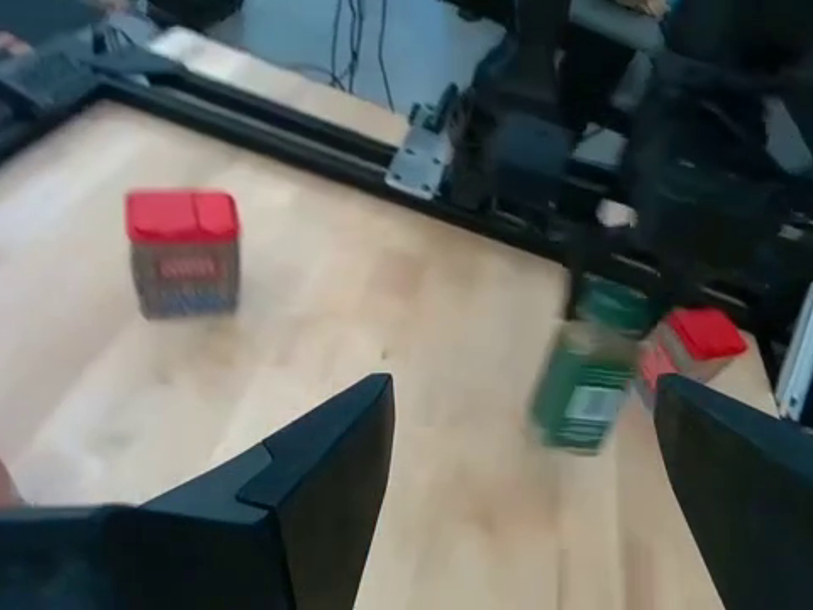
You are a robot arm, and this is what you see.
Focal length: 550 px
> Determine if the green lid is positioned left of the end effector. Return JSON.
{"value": false}
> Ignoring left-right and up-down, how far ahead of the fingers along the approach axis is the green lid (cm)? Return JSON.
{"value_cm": 19.6}
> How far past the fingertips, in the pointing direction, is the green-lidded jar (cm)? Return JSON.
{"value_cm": 19.0}
